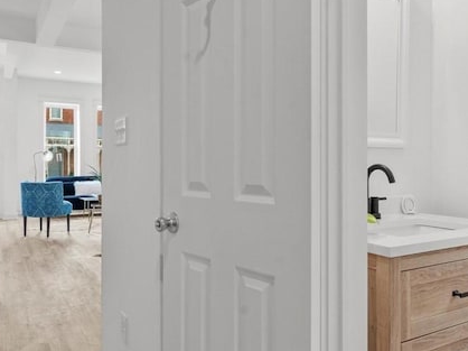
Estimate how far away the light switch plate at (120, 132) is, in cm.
186.2
